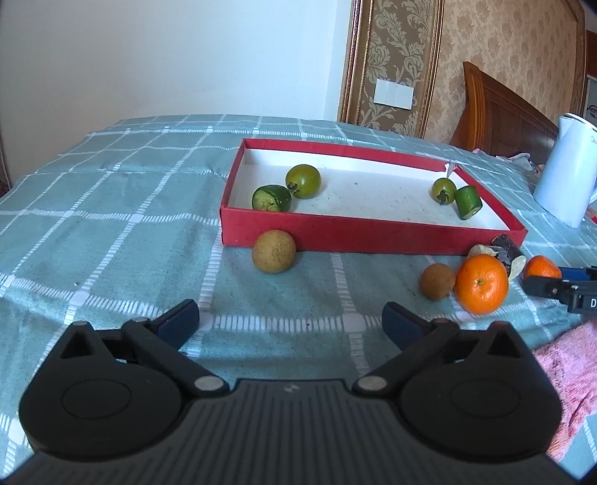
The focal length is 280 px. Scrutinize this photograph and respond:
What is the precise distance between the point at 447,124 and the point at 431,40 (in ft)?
1.355

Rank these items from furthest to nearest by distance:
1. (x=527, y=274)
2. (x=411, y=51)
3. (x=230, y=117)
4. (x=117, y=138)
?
1. (x=411, y=51)
2. (x=230, y=117)
3. (x=117, y=138)
4. (x=527, y=274)

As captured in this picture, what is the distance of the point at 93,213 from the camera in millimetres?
224

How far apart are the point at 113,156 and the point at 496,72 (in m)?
1.639

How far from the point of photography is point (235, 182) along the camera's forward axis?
0.965 ft

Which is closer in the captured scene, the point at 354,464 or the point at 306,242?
the point at 354,464

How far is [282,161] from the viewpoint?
34.9 cm

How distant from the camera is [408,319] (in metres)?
0.107

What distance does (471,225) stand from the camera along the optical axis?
28.1cm

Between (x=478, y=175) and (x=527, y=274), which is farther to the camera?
(x=478, y=175)

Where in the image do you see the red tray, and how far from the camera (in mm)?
(373, 233), 202 mm

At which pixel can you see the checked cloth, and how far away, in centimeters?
[112,209], 23.4 centimeters

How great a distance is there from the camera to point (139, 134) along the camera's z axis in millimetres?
454

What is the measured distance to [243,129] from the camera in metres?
0.494

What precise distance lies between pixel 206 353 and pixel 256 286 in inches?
2.29

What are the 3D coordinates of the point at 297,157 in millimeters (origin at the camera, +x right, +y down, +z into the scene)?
(9, -102, 349)

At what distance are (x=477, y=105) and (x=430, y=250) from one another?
1114mm

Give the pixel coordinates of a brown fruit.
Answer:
[274, 251]

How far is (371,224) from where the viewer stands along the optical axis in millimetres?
196

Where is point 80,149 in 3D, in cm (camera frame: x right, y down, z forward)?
(-39.1, -16.1, 38.8)
